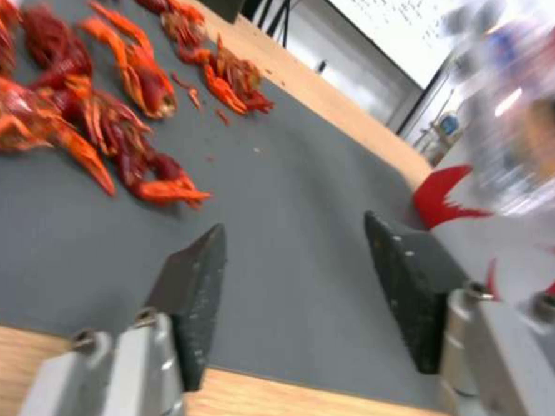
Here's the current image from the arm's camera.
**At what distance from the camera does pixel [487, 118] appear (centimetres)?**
25.2 centimeters

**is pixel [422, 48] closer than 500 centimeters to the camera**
Yes

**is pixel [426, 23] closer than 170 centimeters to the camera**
No

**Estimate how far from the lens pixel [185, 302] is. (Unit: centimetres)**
8.7 centimeters

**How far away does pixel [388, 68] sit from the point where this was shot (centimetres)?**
313.9 centimeters

